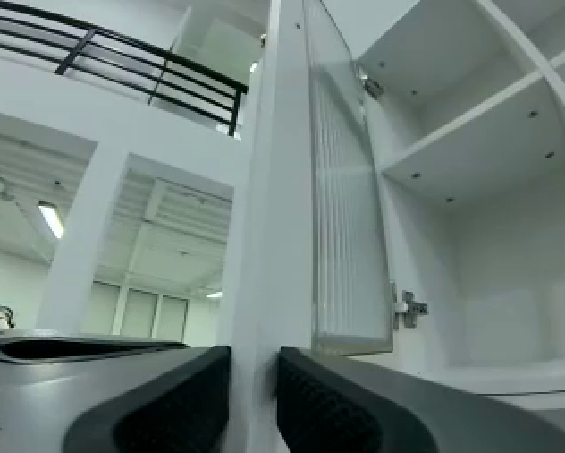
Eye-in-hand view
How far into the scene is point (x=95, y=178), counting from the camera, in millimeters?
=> 1385 millimeters or so.
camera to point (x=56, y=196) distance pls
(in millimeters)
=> 2471 millimeters from the camera.
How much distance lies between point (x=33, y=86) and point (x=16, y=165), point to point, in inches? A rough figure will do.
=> About 50 inches, straight-line.
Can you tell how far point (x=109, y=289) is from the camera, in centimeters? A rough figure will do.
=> It's 513 centimeters away.
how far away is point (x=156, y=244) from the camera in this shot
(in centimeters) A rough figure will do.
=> About 326 centimeters from the camera.
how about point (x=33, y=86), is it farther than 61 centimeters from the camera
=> Yes.
